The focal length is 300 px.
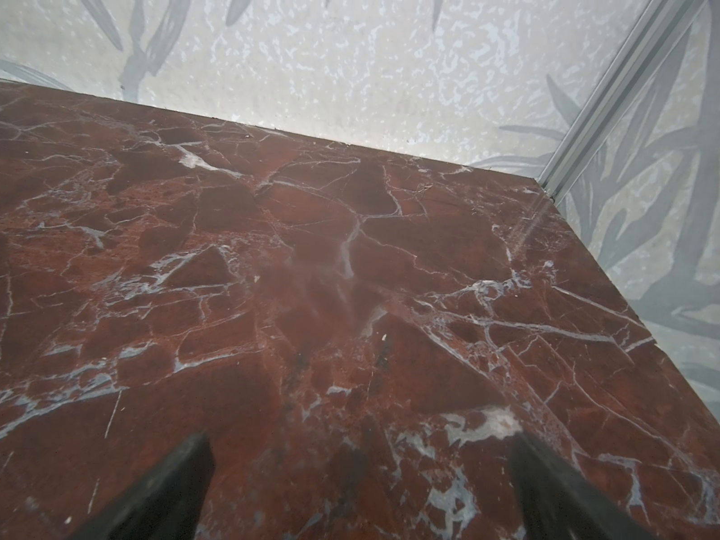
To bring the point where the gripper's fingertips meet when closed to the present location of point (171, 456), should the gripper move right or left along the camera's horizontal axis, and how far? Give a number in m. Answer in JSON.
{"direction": "left", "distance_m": 0.049}

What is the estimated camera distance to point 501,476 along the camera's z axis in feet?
0.557

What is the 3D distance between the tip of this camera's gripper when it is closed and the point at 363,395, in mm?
94

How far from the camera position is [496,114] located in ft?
1.424

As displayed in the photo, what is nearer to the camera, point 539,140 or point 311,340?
point 311,340

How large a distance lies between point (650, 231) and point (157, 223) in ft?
1.692

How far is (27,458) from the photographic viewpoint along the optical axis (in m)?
0.137

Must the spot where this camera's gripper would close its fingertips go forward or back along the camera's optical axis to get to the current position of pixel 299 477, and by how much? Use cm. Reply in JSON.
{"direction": "forward", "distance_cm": 5.8}

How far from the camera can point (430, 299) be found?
9.85 inches

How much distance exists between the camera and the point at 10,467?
0.133 metres

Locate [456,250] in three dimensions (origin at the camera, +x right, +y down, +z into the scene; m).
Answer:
(0.096, -0.018, 0.302)

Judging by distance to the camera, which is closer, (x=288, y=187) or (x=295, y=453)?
(x=295, y=453)

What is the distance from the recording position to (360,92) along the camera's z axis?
41.1 centimetres

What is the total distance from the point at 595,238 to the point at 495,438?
14.53 inches

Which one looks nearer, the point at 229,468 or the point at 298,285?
the point at 229,468

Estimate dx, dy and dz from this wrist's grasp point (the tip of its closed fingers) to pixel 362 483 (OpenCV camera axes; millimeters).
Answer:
(2, 51, 61)

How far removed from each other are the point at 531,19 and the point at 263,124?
362 millimetres

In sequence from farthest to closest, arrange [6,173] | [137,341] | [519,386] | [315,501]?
[6,173] → [519,386] → [137,341] → [315,501]

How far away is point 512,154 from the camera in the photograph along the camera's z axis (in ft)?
1.545

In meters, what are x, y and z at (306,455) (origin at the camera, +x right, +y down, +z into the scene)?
(-0.028, 0.091, 0.159)

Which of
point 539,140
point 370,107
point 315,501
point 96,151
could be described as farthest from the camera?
point 539,140

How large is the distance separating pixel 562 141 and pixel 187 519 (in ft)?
1.853

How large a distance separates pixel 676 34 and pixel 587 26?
0.089 m

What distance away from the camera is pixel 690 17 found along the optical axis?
335 mm

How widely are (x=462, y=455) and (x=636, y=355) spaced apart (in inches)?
7.60

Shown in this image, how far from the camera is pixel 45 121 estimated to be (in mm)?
312

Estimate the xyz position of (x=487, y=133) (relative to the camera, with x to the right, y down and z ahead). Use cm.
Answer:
(19.0, -18.9, 45.1)
